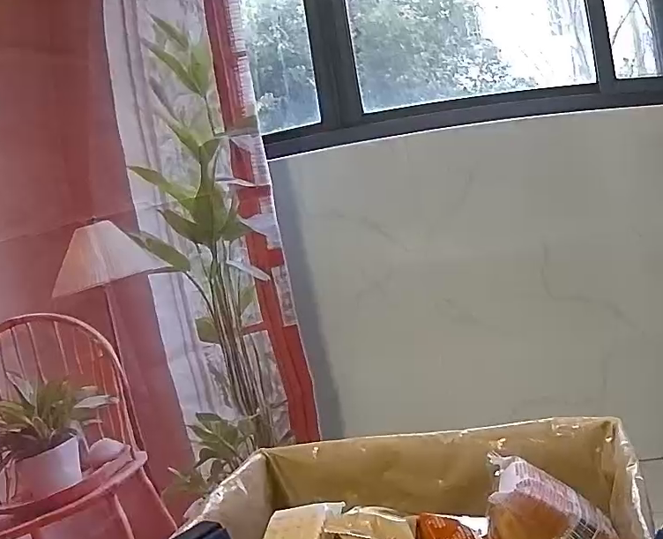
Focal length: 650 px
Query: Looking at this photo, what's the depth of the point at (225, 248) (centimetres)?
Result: Maybe 149.7 cm.
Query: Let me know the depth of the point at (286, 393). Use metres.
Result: It's roughly 1.600 m from the lens.
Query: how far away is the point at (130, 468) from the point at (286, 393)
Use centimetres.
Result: About 46.2 cm.
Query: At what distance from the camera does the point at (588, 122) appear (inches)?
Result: About 61.7 in from the camera.
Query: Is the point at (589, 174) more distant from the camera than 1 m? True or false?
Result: true
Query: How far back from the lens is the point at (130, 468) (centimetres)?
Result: That's 127.3 cm.
